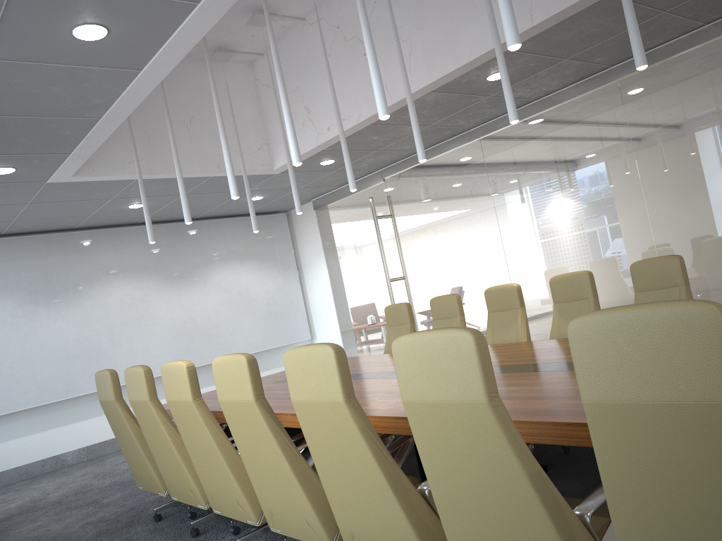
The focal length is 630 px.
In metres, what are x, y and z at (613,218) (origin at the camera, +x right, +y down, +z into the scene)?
(2.89, -0.59, 7.17)

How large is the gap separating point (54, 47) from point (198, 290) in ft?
23.1

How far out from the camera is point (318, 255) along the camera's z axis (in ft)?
38.4

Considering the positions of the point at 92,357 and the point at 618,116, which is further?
the point at 92,357

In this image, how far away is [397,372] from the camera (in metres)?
2.42

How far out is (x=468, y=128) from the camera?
8430 millimetres

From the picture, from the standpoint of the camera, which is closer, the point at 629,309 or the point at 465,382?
the point at 629,309

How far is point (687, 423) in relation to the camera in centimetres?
160

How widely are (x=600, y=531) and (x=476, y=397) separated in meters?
0.95

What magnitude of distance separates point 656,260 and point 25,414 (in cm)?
850

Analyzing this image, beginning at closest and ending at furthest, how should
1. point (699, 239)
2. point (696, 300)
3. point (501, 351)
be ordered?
point (696, 300), point (501, 351), point (699, 239)

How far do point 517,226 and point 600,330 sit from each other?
21.7 feet

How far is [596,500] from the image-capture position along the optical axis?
2253 mm

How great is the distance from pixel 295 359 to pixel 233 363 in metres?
0.64

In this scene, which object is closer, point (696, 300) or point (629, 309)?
point (696, 300)

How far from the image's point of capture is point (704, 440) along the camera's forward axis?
1.59 m

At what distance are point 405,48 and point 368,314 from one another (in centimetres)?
536

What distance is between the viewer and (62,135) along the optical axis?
18.1 feet

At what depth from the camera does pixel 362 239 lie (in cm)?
1060

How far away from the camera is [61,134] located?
549 cm

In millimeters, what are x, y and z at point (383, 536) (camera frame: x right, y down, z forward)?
(103, 1240, 2913)

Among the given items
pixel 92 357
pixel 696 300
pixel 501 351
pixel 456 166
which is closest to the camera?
pixel 696 300

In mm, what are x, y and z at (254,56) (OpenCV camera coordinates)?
(-1418, -2850, 8301)
